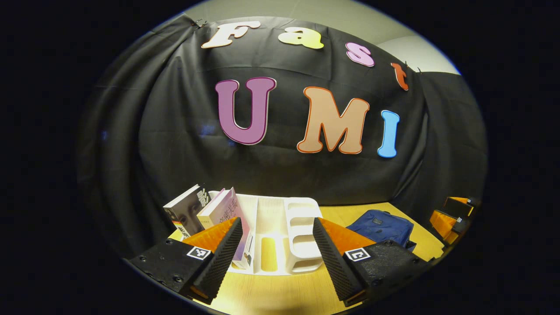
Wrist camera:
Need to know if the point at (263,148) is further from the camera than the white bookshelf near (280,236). Yes
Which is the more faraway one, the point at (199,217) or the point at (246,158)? The point at (246,158)
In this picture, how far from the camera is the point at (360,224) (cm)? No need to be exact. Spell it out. Forty-four centimetres
